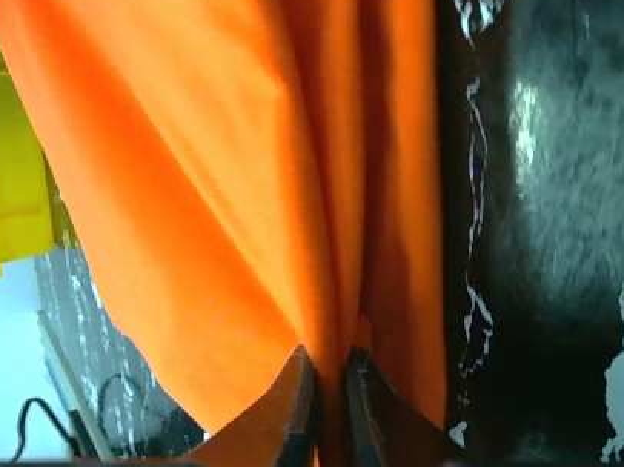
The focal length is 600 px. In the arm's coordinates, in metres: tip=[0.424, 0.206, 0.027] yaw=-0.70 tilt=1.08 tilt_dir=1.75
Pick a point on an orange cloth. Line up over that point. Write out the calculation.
Orange cloth: pixel (220, 65)
Spot straight below the gripper: (389, 341)
Gap right in the image: about -0.029 m
Gap up in the image: about 0.070 m
Image right, in the arm's axes = (cos(yaw), sin(yaw)) = (cos(-0.70), sin(-0.70)) = (0.765, -0.644)
Image up, in the arm's axes = (-sin(yaw), cos(yaw)) = (0.644, 0.765)
Move = gap right * image right + gap up * image up = -0.029 * (0.765, -0.644) + 0.070 * (0.644, 0.765) = (0.023, 0.072) m
Target = tip + move = (0.424, 0.206) + (0.023, 0.072) = (0.447, 0.278) m
Distance to move = sqrt(0.023^2 + 0.072^2) = 0.076 m
Lined up already (within 0.02 m)? 0.076 >= 0.02, so no
